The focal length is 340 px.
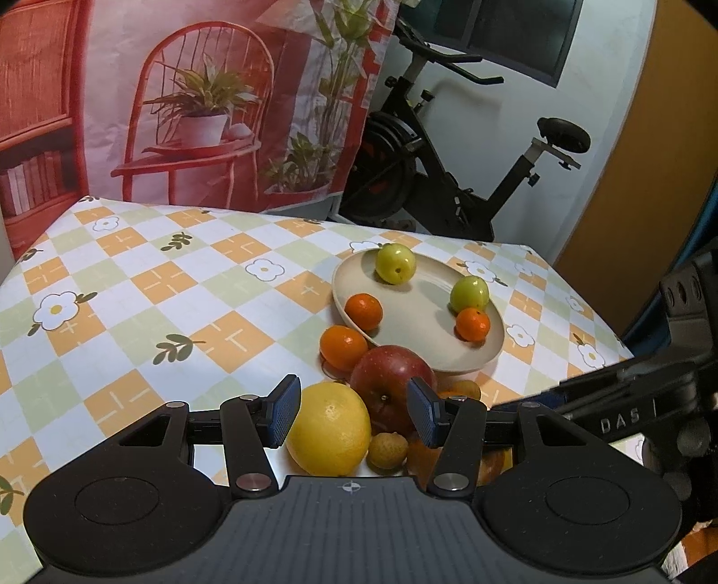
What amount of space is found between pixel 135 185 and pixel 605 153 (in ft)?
5.439

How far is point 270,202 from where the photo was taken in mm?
1083

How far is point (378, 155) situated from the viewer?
4.307 feet

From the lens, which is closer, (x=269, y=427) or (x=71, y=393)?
(x=269, y=427)

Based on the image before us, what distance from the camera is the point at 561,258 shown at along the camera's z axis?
834mm

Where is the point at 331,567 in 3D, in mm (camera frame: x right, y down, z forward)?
(-3, 37, 37)

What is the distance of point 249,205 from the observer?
3.298 feet

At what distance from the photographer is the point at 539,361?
360mm

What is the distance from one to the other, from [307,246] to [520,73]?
1391 millimetres

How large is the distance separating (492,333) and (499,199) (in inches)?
38.31

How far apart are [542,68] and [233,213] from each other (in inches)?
60.38

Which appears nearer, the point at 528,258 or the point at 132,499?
the point at 132,499

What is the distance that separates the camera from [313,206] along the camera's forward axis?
1308 mm

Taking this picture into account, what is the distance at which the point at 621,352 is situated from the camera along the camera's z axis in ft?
1.402

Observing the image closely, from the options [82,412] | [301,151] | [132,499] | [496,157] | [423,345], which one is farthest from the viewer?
[496,157]

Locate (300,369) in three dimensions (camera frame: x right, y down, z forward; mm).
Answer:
(-43, 55, 276)

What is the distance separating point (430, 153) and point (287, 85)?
0.642 m

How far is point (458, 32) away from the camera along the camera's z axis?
1.209m

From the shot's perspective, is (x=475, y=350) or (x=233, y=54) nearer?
(x=475, y=350)

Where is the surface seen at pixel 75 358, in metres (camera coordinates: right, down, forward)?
(-0.233, 0.046, 0.209)

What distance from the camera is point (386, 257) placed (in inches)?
14.83

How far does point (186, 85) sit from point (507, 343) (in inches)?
32.30

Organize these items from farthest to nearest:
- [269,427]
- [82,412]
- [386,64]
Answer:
[386,64]
[82,412]
[269,427]
